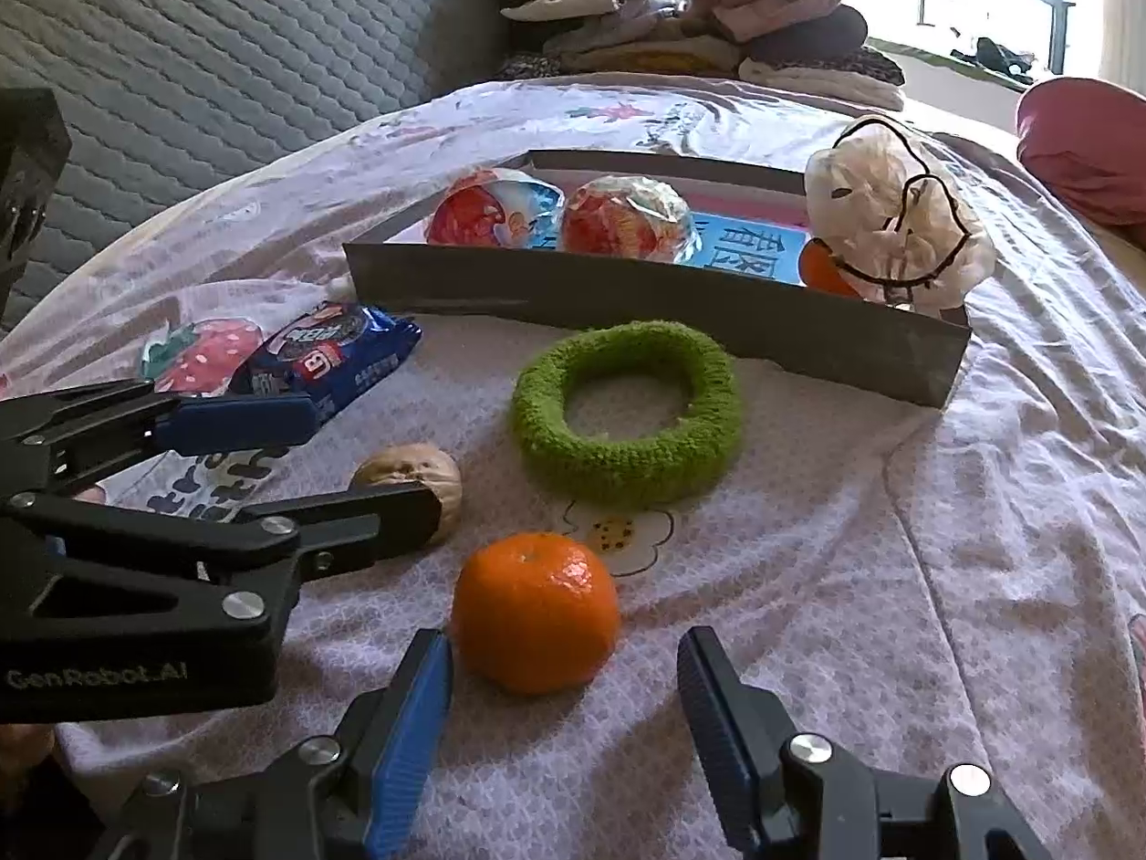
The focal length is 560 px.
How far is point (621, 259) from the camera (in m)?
0.208
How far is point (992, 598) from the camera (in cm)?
12.6
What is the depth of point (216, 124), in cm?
58.7
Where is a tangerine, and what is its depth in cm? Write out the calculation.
Pixel: (536, 612)
Opposite edges: (451, 620), (617, 607)
Size in pixels = sqrt((617 - 451)^2 + (620 - 607)^2) = 167 px
Physical size ≈ 3.8 cm
Depth = focal length * physical size / size in pixels = 560 * 3.8 / 167 = 12.7 cm
